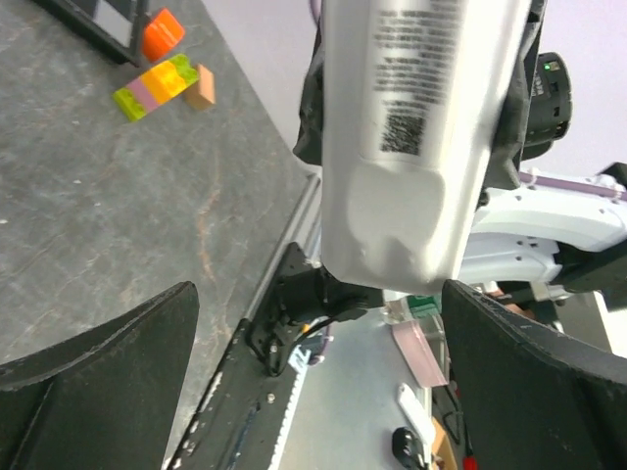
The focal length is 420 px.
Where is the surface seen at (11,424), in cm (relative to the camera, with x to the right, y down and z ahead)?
(-4.2, 2.6, 5.9)

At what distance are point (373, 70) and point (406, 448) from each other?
734 millimetres

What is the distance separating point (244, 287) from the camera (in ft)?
1.674

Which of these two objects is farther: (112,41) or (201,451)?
(112,41)

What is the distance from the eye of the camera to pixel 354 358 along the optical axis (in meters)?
0.703

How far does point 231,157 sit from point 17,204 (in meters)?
0.293

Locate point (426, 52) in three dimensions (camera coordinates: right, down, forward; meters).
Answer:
(0.029, -0.047, 0.108)

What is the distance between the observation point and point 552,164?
70.1 cm

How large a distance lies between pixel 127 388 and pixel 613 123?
77.7 cm

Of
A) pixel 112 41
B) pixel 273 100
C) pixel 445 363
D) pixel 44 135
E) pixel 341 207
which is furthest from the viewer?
pixel 445 363

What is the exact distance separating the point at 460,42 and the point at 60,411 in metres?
0.117

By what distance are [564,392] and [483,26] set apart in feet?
0.281

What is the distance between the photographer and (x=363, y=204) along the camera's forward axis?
0.135m

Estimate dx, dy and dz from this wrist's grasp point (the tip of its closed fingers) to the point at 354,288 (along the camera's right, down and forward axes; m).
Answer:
(0.045, 0.042, 0.337)

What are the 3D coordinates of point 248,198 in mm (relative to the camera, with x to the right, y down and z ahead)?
(-88, -50, 576)

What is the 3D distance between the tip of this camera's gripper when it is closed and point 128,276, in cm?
27.8

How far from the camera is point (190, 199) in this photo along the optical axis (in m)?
0.474

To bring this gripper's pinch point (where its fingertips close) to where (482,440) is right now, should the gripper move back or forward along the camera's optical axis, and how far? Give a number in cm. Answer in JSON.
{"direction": "back", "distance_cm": 4.0}

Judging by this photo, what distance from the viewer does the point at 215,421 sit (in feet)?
1.334

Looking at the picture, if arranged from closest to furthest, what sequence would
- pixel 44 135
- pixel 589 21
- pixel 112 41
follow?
pixel 44 135, pixel 112 41, pixel 589 21

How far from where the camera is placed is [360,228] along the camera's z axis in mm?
140

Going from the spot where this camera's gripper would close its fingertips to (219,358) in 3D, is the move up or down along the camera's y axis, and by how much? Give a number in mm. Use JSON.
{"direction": "down", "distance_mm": 109}

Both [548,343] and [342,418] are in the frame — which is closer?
[548,343]

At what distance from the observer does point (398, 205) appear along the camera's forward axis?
0.432 feet

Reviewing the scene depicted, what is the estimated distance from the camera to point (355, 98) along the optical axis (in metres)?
0.119

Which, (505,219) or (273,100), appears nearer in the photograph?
(505,219)

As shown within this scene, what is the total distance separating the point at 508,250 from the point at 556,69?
24.4cm
